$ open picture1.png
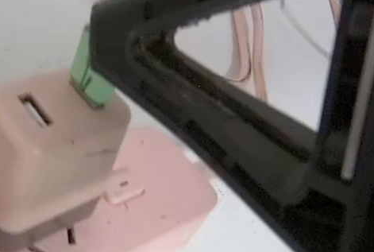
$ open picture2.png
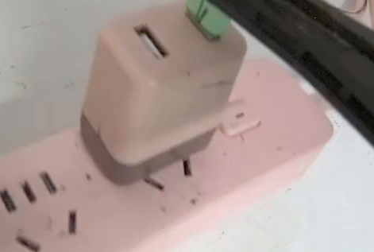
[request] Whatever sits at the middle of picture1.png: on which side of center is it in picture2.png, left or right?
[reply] right
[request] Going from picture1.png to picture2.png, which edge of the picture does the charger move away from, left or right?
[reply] left
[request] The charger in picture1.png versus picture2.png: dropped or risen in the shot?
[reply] dropped
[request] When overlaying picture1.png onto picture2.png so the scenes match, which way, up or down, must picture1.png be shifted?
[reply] up
